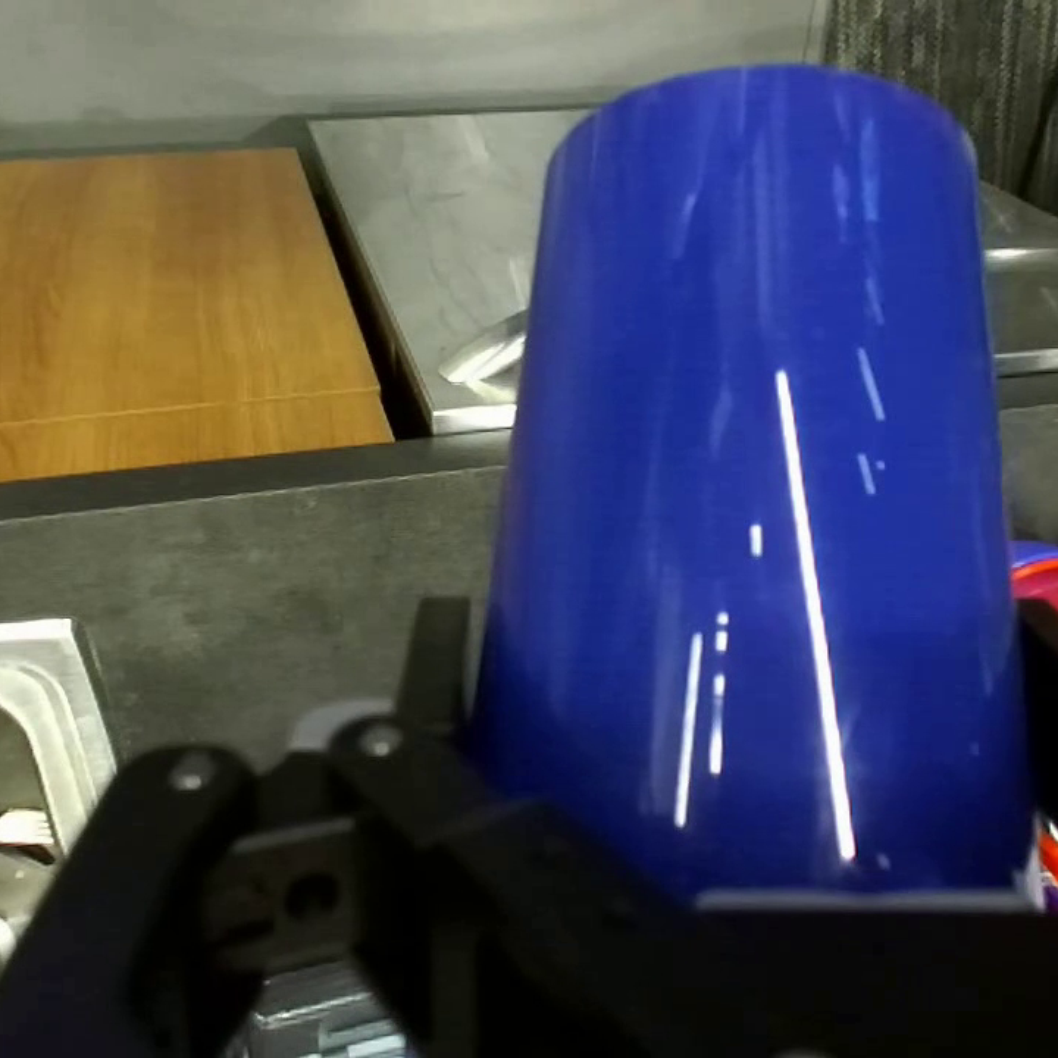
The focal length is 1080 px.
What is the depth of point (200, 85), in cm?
116.9
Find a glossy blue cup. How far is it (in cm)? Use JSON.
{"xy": [750, 678], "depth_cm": 12.1}
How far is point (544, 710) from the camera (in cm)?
13.1
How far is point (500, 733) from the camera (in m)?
0.14
